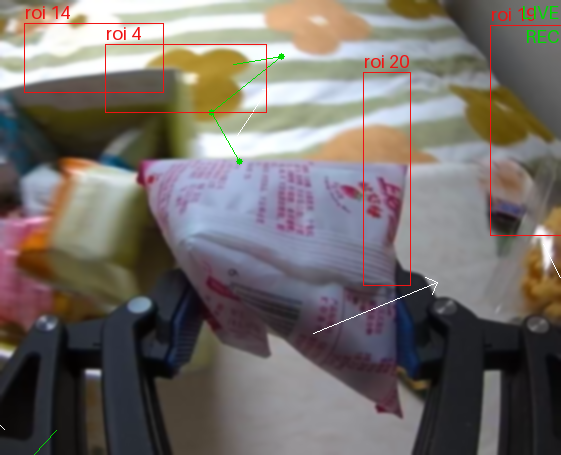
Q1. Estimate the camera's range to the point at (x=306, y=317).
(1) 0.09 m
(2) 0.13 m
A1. (1)

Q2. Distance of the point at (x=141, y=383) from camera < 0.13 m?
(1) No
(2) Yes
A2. (2)

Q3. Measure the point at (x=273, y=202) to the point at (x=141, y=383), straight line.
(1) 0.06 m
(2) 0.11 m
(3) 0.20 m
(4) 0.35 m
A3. (1)

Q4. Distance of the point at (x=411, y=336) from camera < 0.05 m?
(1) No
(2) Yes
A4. (1)

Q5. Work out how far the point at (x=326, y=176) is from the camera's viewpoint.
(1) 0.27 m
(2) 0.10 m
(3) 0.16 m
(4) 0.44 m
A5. (2)

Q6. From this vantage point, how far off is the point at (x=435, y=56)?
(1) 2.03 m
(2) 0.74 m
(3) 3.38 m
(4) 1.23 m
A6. (2)

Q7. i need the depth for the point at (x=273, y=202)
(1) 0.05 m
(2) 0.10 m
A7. (2)

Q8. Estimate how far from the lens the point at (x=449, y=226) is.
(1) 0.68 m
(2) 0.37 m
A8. (2)

